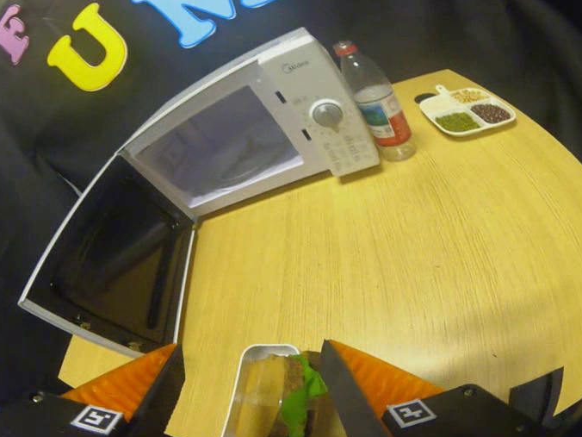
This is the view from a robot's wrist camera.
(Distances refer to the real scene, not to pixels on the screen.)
How far is the spot at pixel [419, 182] from the spot at pixel [379, 367]?
0.319 m.

The spot at pixel [394, 300] or the spot at pixel [357, 156], farther from camera?
The spot at pixel [357, 156].

distance from the spot at pixel [207, 397] to the spot at pixel [357, 156]?
0.435 m.

Is the spot at pixel [379, 367] less than 0.055 m out from the lens?
No.

Looking from the camera, how much further away is the spot at pixel [419, 182] than the spot at pixel [383, 341]?
0.109 m.

Tell me which of the spot at pixel [106, 129] and the spot at pixel [207, 397] is more distant from the lens.
The spot at pixel [106, 129].

